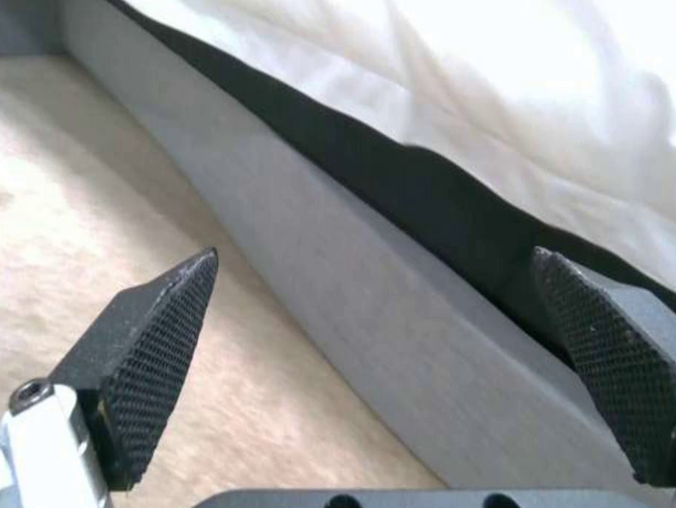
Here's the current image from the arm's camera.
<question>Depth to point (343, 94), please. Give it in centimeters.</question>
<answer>Around 36.3 centimeters.</answer>
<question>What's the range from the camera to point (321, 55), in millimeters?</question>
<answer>That's 358 millimeters.</answer>
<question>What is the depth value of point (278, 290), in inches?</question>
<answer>Looks like 22.3 inches.</answer>
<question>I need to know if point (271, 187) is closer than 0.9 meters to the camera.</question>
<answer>Yes.</answer>
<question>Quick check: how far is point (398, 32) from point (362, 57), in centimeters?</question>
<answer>Around 4.0 centimeters, point to point.</answer>
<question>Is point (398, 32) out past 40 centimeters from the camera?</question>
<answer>No.</answer>
